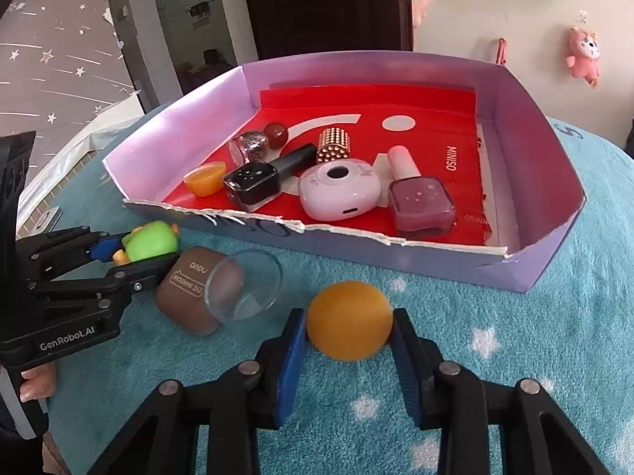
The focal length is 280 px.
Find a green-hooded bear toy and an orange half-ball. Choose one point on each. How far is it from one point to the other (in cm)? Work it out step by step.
Green-hooded bear toy: at (151, 242), depth ≈ 13.6 cm
Orange half-ball: at (349, 321), depth ≈ 10.8 cm
Gap in the image plane ≈ 12.3 cm
Depth gap = 13.6 - 10.8 = 2.8 cm
Distance = sqrt(gap in the image plane^2 + depth gap^2) = sqrt(12.3^2 + 2.8^2) = 12.6 cm
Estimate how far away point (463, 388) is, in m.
0.066
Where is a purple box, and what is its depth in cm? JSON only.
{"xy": [550, 213], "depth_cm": 10.2}
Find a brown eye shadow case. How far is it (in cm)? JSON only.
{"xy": [189, 294], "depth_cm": 12.4}
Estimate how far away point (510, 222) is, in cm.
15.3
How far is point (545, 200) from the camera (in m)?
0.110
